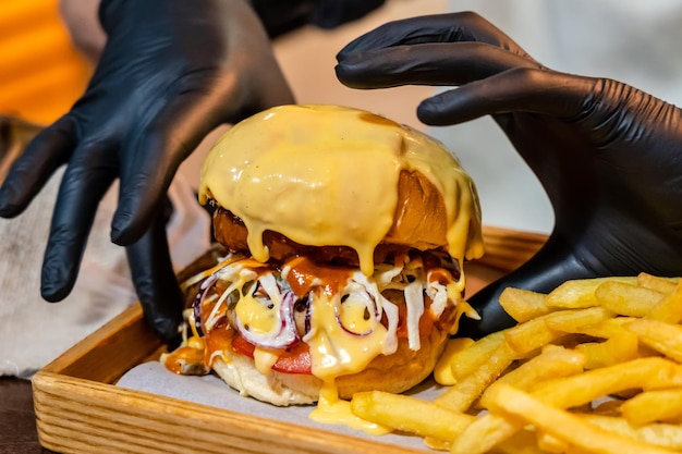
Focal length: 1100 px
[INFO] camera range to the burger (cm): 46.9
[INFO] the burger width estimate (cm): 12.4
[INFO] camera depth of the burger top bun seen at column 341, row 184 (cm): 44.8
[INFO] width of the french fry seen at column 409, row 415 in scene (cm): 1.3
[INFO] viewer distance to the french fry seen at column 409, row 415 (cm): 41.4
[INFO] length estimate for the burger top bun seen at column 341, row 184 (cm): 11.6
